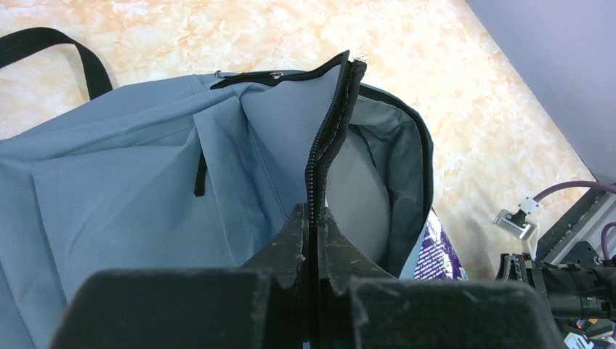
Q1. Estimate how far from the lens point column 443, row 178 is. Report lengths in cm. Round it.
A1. 50 centimeters.

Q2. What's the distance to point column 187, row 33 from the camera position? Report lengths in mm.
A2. 443 millimeters.

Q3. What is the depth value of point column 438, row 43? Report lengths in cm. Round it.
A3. 60 centimeters.

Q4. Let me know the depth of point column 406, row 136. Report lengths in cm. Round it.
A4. 40 centimeters.

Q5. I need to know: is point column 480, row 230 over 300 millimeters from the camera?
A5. Yes.

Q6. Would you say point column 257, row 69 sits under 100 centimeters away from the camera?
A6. Yes.

